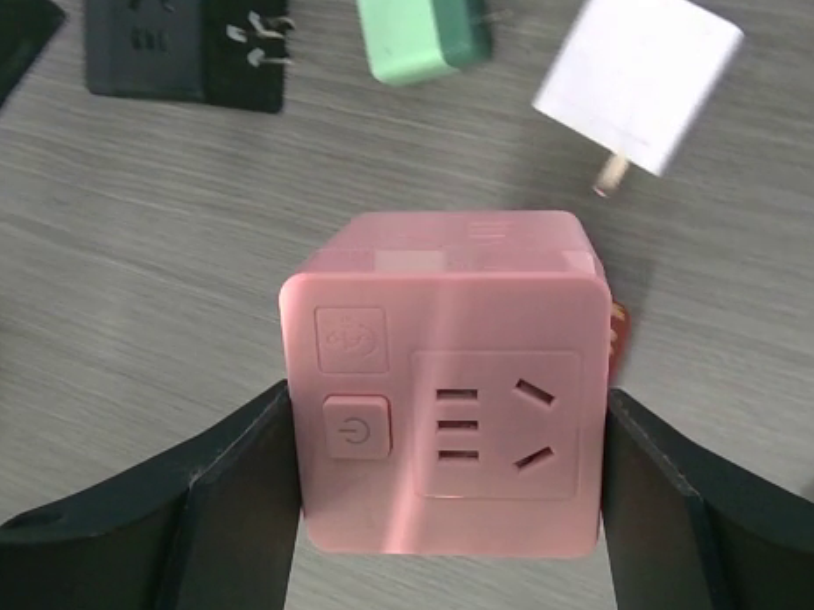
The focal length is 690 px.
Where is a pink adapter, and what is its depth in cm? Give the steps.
Location: (446, 333)
Edge pixels: (290, 384), (606, 384)
Span in pixels = 606 - 290 = 316 px
True span ≈ 5.8 cm
Depth = focal length · true span / span in pixels = 690 · 5.8 / 316 = 12.7 cm
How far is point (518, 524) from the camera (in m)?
0.13
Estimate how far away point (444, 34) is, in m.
0.26
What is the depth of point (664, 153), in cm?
24.4
